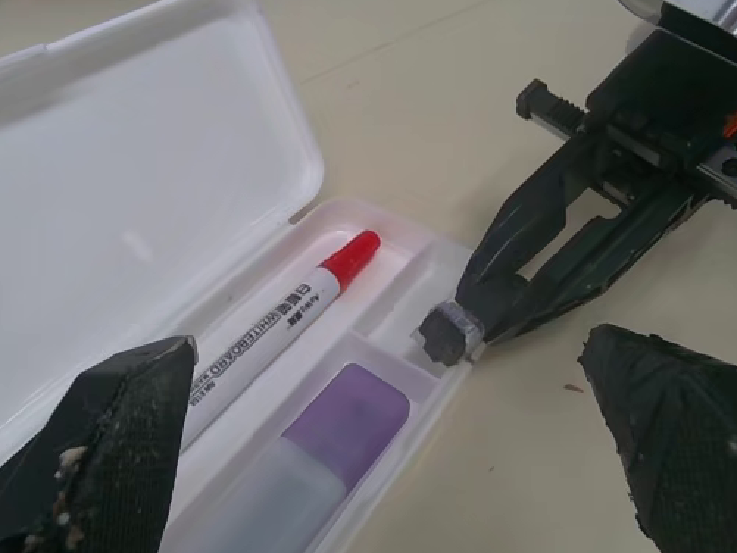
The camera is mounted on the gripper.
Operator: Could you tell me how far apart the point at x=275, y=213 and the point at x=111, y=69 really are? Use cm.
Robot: about 8.4 centimeters
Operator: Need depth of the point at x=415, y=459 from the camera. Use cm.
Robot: about 18.9 centimeters
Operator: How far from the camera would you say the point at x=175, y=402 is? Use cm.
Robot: about 9.1 centimeters
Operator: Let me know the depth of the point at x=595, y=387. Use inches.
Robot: about 4.2 inches
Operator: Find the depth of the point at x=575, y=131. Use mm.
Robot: about 204 millimeters
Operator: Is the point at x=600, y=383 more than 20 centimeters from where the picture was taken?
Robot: no
